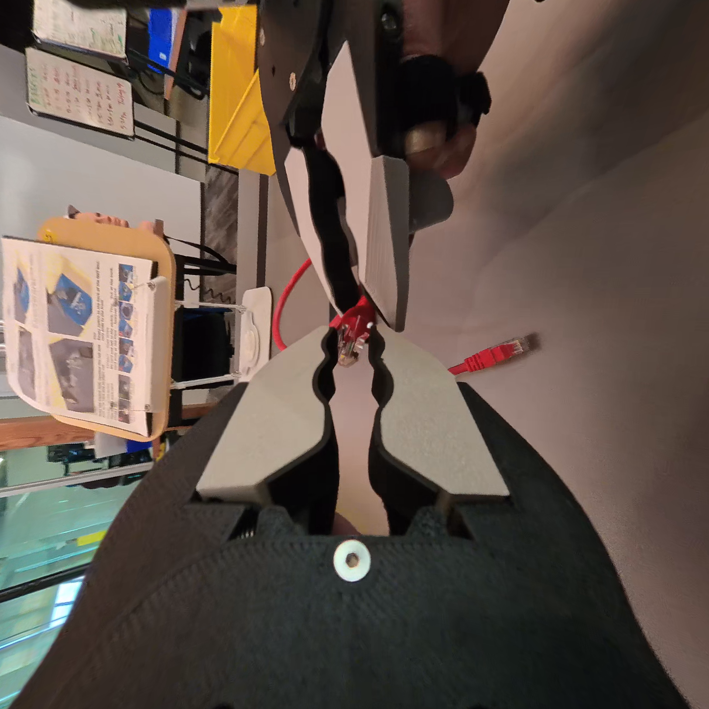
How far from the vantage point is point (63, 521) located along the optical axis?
12.788 ft

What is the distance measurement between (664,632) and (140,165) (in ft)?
17.682

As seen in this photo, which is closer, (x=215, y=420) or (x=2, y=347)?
(x=215, y=420)

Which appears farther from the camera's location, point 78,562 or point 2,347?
point 78,562

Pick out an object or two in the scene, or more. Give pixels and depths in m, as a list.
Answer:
- loose plug [495,354]: 0.200 m

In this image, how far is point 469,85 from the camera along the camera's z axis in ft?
0.480

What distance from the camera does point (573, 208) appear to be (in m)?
0.175

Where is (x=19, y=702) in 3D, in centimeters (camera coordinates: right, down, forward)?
(-4.4, 4.6, 3.9)

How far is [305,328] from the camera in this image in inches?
17.03

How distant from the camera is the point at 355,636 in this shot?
0.041 m

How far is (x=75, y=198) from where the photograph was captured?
11.441 feet

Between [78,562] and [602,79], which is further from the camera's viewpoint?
[78,562]

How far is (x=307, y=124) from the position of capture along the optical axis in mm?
144

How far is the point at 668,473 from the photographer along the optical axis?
0.144m

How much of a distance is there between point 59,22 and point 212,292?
107.04 inches

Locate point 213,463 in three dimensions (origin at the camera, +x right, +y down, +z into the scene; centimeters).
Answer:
(-3.2, 2.5, 6.9)

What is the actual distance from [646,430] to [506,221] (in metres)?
0.148

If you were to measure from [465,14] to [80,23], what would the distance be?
6.564ft
